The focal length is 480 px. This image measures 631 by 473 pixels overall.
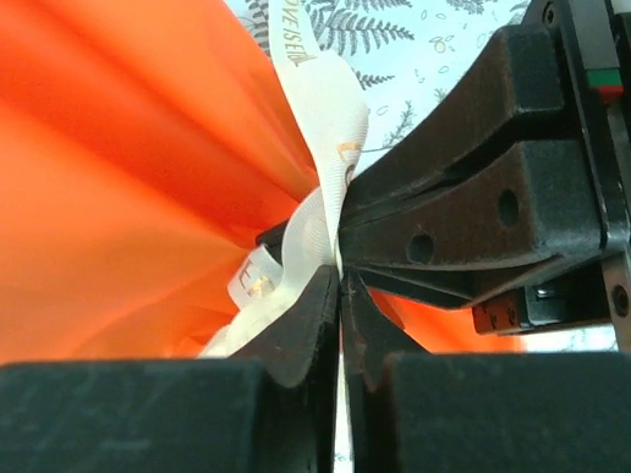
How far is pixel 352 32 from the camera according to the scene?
0.272 m

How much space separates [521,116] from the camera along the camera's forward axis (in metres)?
0.091

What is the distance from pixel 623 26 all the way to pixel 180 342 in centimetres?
17.6

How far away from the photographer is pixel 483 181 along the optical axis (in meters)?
0.101

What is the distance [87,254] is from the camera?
6.51 inches

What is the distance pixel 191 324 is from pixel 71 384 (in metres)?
0.162

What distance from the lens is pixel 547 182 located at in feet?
0.282

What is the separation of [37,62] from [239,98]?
0.237 ft

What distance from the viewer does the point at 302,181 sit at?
0.684 feet

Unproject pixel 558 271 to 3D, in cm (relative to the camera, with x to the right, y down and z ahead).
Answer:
(5.3, 0.8, 10.3)

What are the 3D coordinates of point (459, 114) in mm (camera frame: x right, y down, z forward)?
(34, -29, 111)

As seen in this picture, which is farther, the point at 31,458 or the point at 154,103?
the point at 154,103

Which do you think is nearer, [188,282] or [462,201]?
[462,201]

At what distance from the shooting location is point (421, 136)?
12.5cm

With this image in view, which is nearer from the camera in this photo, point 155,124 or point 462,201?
point 462,201

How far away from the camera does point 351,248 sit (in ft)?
0.487

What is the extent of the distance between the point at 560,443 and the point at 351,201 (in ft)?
0.399

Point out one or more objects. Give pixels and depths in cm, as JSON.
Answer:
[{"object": "cream ribbon", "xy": [322, 157], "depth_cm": 14.5}]
